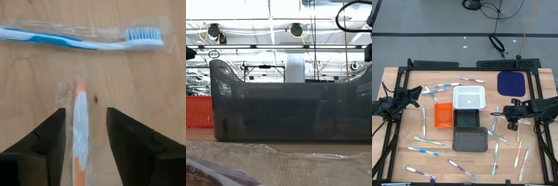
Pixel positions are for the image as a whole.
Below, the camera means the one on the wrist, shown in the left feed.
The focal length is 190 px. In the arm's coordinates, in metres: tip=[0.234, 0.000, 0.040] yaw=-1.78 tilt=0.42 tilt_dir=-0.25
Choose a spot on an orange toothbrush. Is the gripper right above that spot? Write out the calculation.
Orange toothbrush: pixel (80, 117)
Going straight down, the gripper lands at: (79, 109)
Gap right in the image ≈ 0.001 m
Gap up in the image ≈ -0.007 m
Image right, in the arm's axes = (cos(yaw), sin(yaw)) = (cos(-1.78), sin(-1.78)) = (-0.208, -0.978)
Image up, in the arm's axes = (-sin(yaw), cos(yaw)) = (0.978, -0.208)
Move = gap right × image right + gap up × image up = 0.001 × (-0.208, -0.978) + (-0.007) × (0.978, -0.208) = (-0.007, 0.000) m
New position = tip + move = (0.234, 0.000) + (-0.007, 0.000) = (0.227, 0.000) m
Length of the move = √((-0.007)² + 0.000²) = 0.007 m
Lined up (within 0.02 m)? 0.007 < 0.02, so yes
